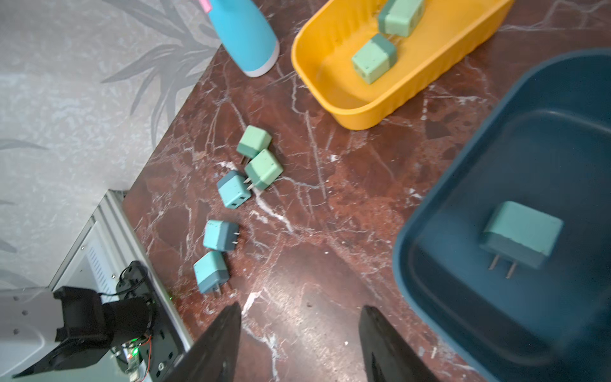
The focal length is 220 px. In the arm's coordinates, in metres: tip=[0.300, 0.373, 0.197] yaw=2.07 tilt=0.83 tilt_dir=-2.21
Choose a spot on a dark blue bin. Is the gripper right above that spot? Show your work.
Dark blue bin: pixel (463, 185)
Spot straight below the gripper: (363, 278)
Error right in the picture ≈ 0.113 m
Error up in the picture ≈ 0.095 m
Picture right, in the arm's axes = (cos(yaw), sin(yaw)) = (cos(2.07), sin(2.07)) = (-0.479, 0.878)
Picture up, in the arm's axes = (-sin(yaw), cos(yaw)) = (-0.878, -0.479)
Move = error right × picture right + error up × picture up = 0.113 × (-0.479, 0.878) + 0.095 × (-0.878, -0.479) = (-0.138, 0.054) m
Goal = tip + move = (0.300, 0.373) + (-0.138, 0.054) = (0.162, 0.427) m
Length of the move = √((-0.138)² + 0.054²) = 0.148 m
Lined up (within 0.02 m)? 0.148 ≥ 0.02, so no
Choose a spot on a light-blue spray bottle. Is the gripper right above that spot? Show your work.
Light-blue spray bottle: pixel (244, 33)
Spot straight below the gripper: (363, 278)
Error right in the picture ≈ -0.144 m
Error up in the picture ≈ 0.334 m
Picture right, in the arm's axes = (cos(yaw), sin(yaw)) = (cos(2.07), sin(2.07)) = (-0.479, 0.878)
Picture up, in the arm's axes = (-sin(yaw), cos(yaw)) = (-0.878, -0.479)
Move = error right × picture right + error up × picture up = -0.144 × (-0.479, 0.878) + 0.334 × (-0.878, -0.479) = (-0.224, -0.286) m
Goal = tip + move = (0.300, 0.373) + (-0.224, -0.286) = (0.076, 0.087) m
Length of the move = √((-0.224)² + (-0.286)²) = 0.363 m
Lined up (within 0.02 m)? 0.363 ≥ 0.02, so no
